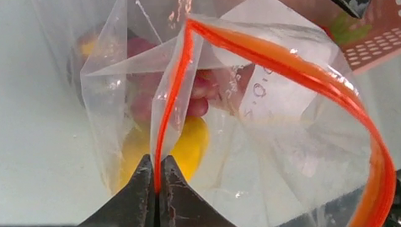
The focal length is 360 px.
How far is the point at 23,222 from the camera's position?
314 mm

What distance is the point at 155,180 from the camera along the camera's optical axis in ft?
0.372

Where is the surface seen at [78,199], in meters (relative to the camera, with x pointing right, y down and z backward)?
(-0.117, 0.082, -0.334)

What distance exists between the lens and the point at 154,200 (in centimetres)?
10.0

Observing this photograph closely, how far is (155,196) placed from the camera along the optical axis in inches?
4.01

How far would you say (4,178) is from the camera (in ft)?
1.000

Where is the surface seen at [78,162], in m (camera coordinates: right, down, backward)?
(-0.116, 0.046, -0.331)

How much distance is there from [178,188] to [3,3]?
27.8 cm

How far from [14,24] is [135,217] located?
283 millimetres

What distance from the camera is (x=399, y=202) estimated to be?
0.501m

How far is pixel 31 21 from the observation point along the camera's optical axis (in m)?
0.307

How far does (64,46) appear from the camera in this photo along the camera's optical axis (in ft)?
1.051

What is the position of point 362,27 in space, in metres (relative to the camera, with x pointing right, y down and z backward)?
(0.186, -0.099, -0.439)

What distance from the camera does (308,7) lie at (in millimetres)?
427
